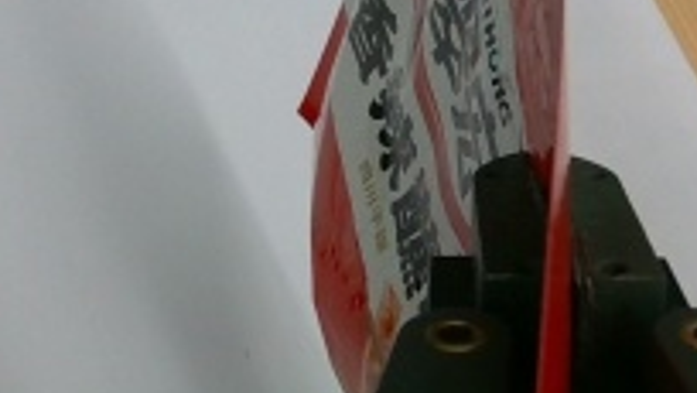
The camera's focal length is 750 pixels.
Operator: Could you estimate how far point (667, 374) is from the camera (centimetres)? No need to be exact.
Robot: 6
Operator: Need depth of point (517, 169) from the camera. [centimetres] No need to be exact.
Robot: 11
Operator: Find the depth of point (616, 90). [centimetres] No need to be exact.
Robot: 45
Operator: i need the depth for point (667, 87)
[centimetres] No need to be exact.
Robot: 46
